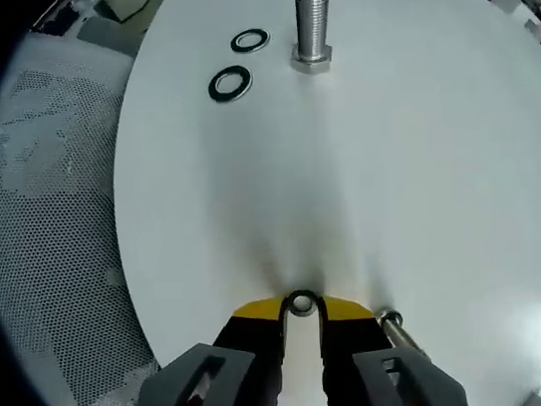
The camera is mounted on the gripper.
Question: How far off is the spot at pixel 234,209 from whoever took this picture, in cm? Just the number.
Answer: 13.1

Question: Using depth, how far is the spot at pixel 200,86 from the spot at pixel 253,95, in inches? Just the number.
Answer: 2.0

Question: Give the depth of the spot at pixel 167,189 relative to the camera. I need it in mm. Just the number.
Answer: 142

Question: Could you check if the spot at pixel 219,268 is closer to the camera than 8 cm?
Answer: No

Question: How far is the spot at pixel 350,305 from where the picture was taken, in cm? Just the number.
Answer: 8.8

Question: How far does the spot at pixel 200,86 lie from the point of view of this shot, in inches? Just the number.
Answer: 5.8

